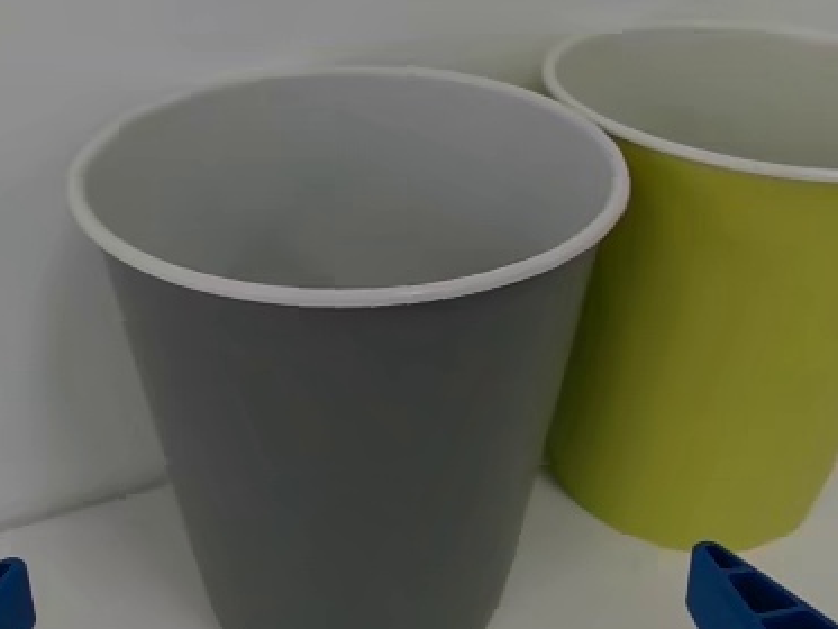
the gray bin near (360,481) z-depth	31.5 cm
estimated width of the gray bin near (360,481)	17.9 cm
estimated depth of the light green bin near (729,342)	38.3 cm
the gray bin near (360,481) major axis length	26.5 cm
